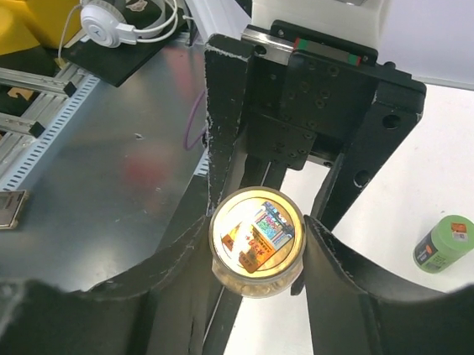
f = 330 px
[request] Estimate the camera's range to the cap. Measure in centimeters. Number only.
[reply] 12.8
[request] How wide is the green dark-capped bottle where the fingers would close on it? Measure in centimeters. Number only.
[reply] 4.8
[request] Camera-to-green dark-capped bottle range? Measure in centimeters. Number only.
[reply] 40.5
